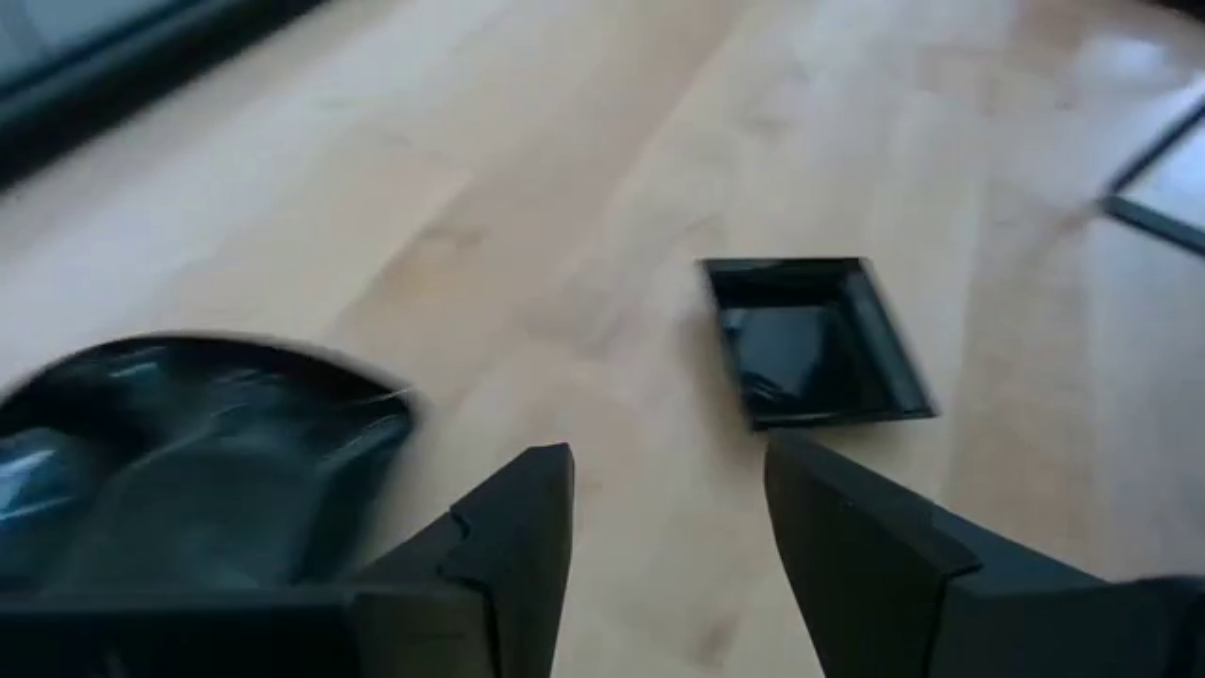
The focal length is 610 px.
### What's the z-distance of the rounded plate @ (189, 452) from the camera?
14.3 centimeters from the camera.

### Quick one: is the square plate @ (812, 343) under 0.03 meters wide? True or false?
False

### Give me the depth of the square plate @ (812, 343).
Its depth is about 19.9 centimeters.

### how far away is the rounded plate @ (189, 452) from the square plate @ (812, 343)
I'd say 17.7 centimeters.

